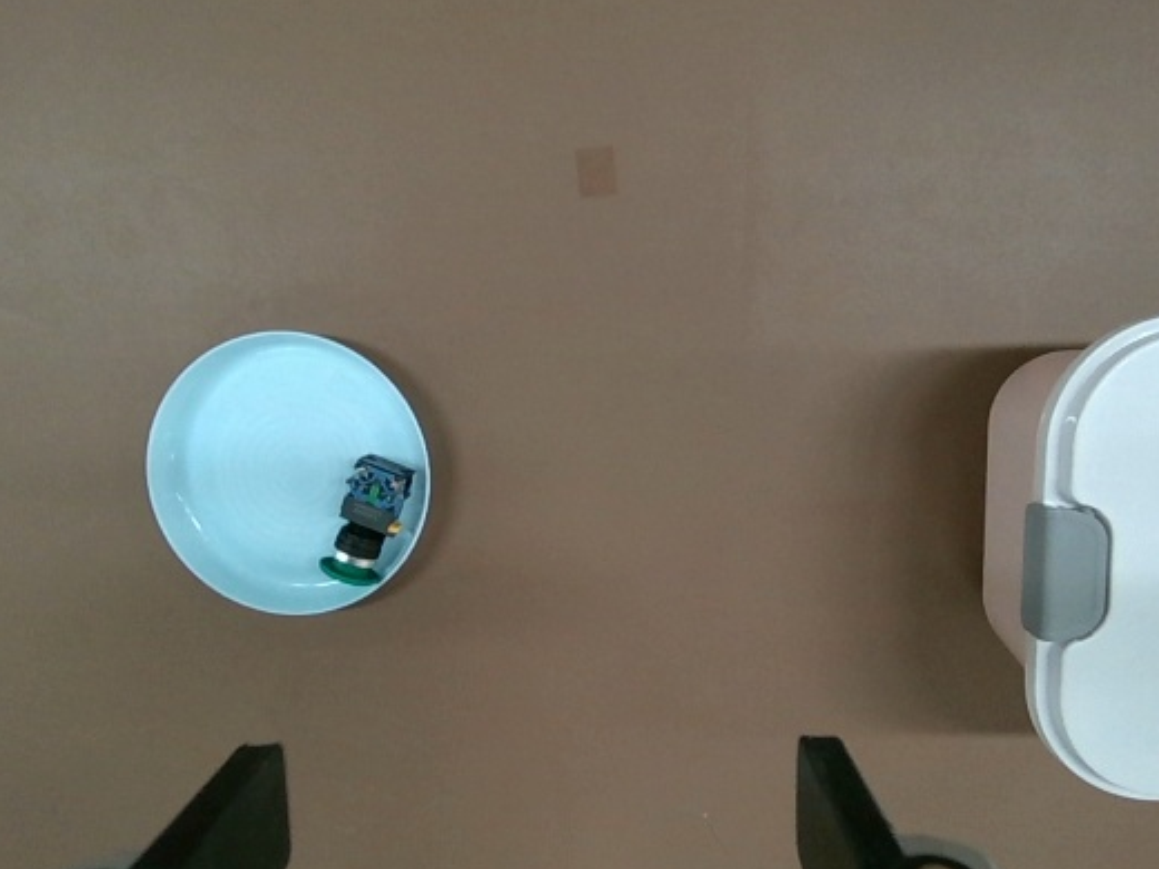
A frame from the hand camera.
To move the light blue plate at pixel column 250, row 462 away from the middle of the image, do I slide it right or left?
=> Left.
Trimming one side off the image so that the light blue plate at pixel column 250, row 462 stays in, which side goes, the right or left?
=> Right.
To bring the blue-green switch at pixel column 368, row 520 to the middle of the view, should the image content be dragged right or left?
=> Right.
